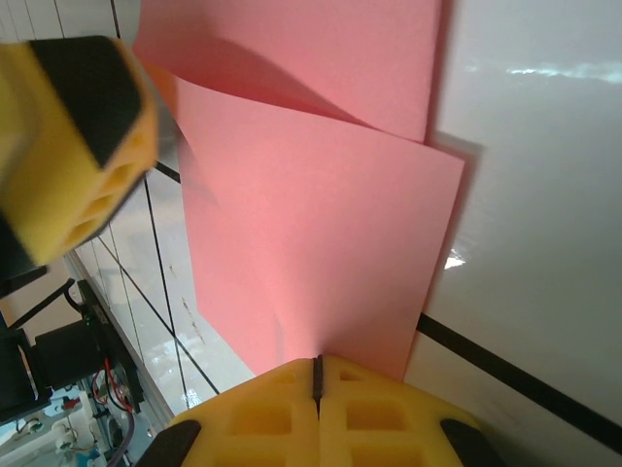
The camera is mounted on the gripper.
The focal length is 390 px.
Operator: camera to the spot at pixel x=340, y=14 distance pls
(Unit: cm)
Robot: About 6.1 cm.
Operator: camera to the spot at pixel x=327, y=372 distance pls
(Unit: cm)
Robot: About 8.1 cm.
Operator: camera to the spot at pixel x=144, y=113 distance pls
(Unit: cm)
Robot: About 8.6 cm.
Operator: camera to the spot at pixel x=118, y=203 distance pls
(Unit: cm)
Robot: About 11.4 cm.
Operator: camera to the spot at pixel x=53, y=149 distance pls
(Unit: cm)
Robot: About 8.8 cm.
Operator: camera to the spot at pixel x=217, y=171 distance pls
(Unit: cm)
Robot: About 11.1 cm.
